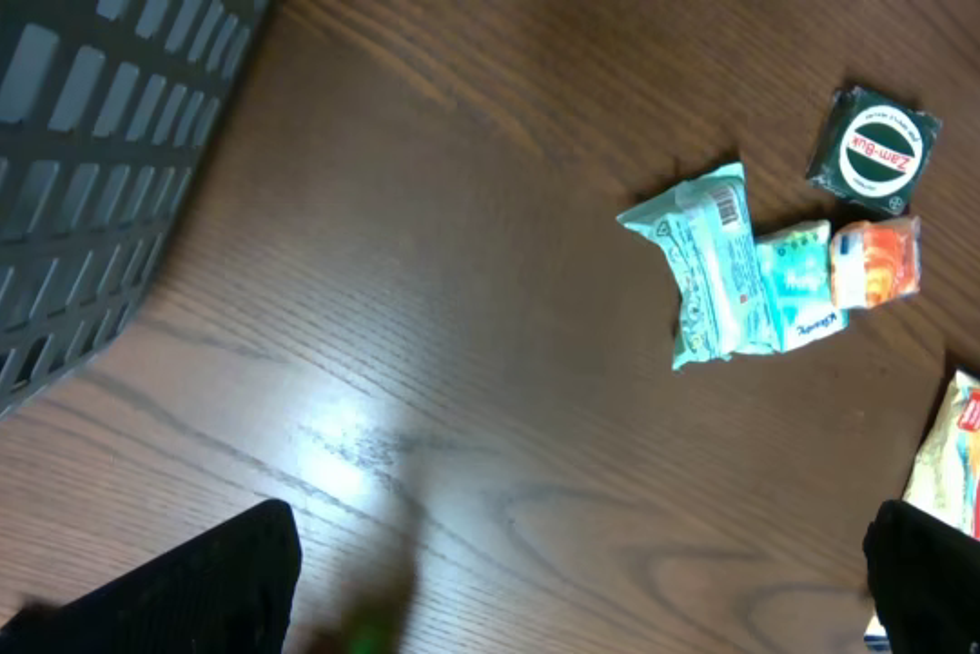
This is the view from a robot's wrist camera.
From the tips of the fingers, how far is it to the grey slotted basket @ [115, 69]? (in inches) about 8.9 in
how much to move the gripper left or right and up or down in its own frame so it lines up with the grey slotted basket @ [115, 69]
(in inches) left 6.2 in; up 2.5 in
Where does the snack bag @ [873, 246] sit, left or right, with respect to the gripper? right
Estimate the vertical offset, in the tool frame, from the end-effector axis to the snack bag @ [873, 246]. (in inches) down 1.6 in
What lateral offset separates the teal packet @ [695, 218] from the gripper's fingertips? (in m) right 0.070 m
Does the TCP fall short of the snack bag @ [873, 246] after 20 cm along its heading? yes
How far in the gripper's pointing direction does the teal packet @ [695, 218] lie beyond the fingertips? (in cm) about 26.8 cm
